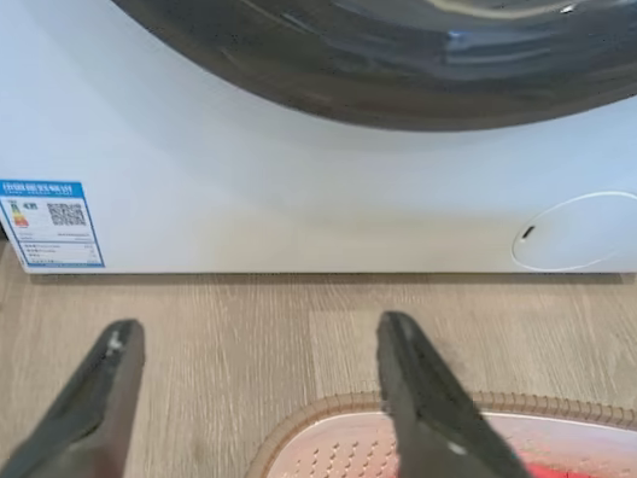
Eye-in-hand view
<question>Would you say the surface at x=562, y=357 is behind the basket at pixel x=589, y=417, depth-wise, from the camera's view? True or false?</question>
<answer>True.</answer>
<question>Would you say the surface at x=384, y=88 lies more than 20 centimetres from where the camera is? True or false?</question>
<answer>True.</answer>
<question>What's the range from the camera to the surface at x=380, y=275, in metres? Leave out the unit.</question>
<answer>0.588</answer>
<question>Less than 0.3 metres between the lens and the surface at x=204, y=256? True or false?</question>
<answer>False.</answer>
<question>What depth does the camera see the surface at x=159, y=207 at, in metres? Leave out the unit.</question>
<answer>0.457</answer>
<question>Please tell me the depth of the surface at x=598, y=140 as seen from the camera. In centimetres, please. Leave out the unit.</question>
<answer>43.8</answer>
